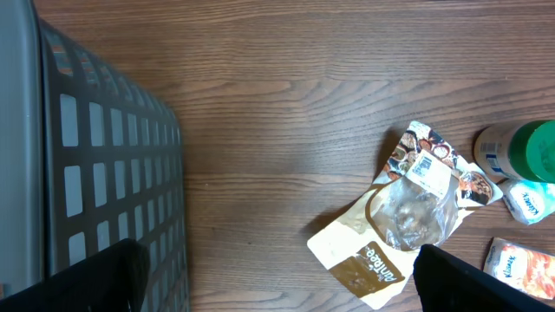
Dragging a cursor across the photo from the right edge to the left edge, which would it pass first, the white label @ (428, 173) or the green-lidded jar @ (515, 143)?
the green-lidded jar

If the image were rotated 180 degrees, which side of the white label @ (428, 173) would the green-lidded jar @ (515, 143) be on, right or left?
left

